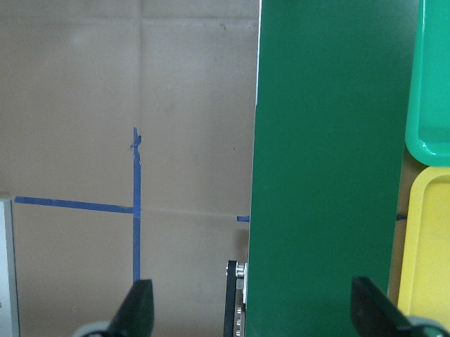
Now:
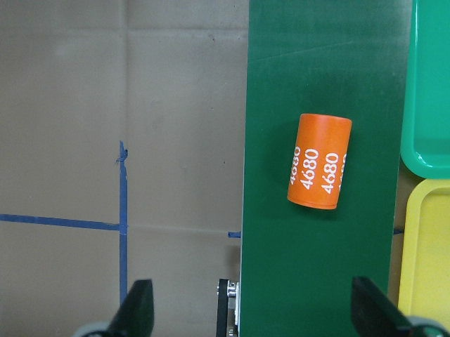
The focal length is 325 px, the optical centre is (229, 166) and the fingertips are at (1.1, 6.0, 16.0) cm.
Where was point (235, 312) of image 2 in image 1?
[243, 294]
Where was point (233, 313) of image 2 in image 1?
[242, 293]
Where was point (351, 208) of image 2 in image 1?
[355, 198]
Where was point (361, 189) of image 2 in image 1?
[365, 178]
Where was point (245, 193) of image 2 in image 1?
[253, 181]
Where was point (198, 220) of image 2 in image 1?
[208, 205]
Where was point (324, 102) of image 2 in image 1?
[332, 92]
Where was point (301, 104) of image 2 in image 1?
[310, 94]
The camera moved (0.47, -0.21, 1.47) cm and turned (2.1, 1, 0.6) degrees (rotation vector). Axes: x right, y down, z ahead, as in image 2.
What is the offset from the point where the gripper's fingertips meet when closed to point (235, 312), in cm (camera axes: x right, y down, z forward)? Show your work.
Same point in image 1: (243, 294)
Lens distortion: small
Corrected for the turn = (243, 294) rotated by (-2.1, -1, -0.6) degrees = (239, 308)
Disparity in x = 239 − 235 = 4 px, too small to triangulate
Estimated depth ≈ 34.5 cm
Right of the camera = (x − centre x) × depth / focal length = (235 − 229) × 34.5 / 325 = 0.6 cm
Down from the camera = (y − centre y) × depth / focal length = (312 − 166) × 34.5 / 325 = 15.5 cm
Offset = (right, down, depth) − fingertips = (0.6, 15.5, 34.5) − (1.1, 6.0, 16.0) = (-0.5, 9.5, 18.5) cm
Would closing now pinch that exact spot? no
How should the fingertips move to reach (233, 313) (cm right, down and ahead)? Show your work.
Same point in image 1: (242, 293)
Lens distortion: small
Corrected for the turn = (242, 293) rotated by (-2.1, -1, -0.6) degrees = (238, 307)
Disparity in y = 307 − 313 = -6 px, too small to triangulate
Estimated depth ≈ 35.7 cm
Right of the camera = (x − centre x) × depth / focal length = (233 − 229) × 35.7 / 325 = 0.4 cm
Down from the camera = (y − centre y) × depth / focal length = (313 − 166) × 35.7 / 325 = 16.1 cm
Offset = (right, down, depth) − fingertips = (0.4, 16.1, 35.7) − (1.1, 6.0, 16.0) = (-0.7, 10.1, 19.7) cm
Would closing now pinch that exact spot? no
